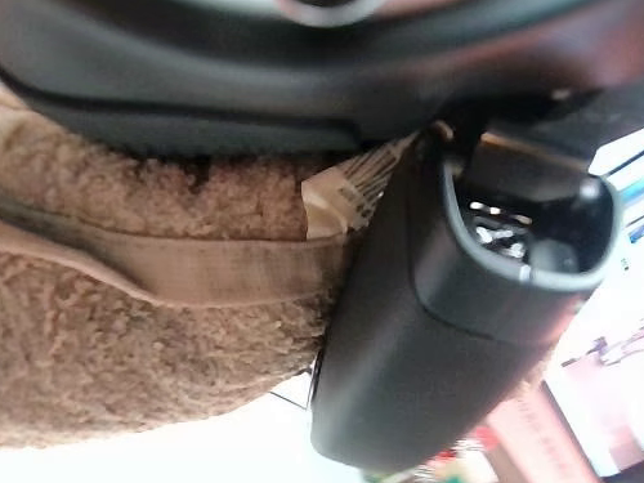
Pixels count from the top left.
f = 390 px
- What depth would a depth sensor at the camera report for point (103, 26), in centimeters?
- Roughly 5.3 centimeters.
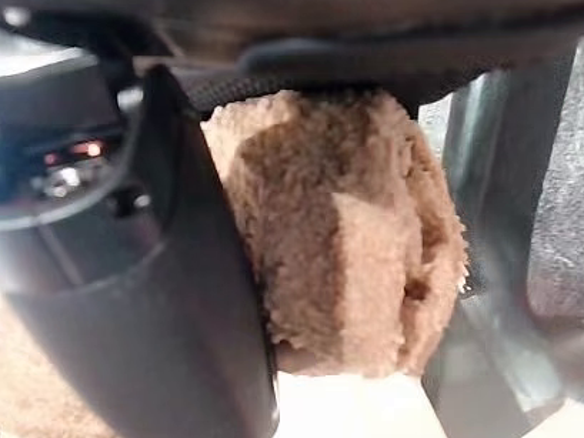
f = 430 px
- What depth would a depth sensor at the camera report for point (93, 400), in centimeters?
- Roughly 7.8 centimeters.
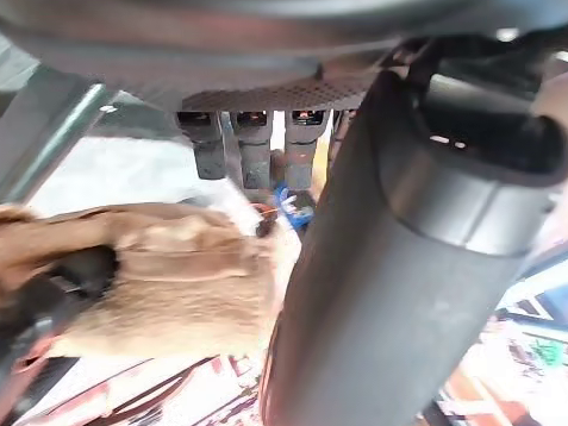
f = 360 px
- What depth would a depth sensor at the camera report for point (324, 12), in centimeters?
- Roughly 4.9 centimeters.
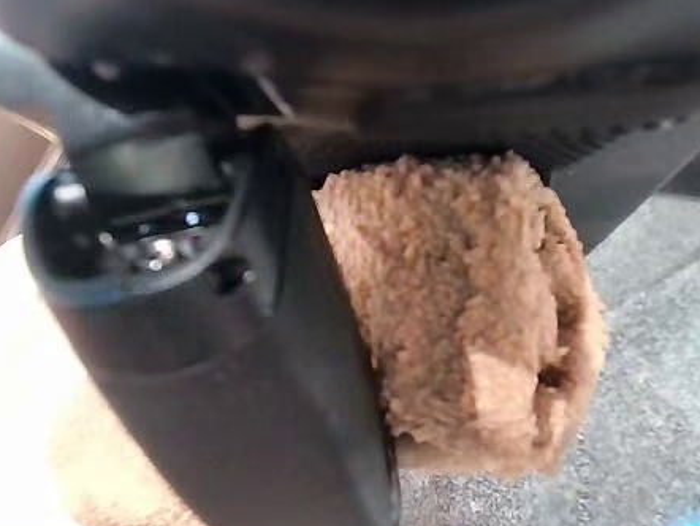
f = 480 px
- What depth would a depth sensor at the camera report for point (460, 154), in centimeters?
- Roughly 7.2 centimeters.
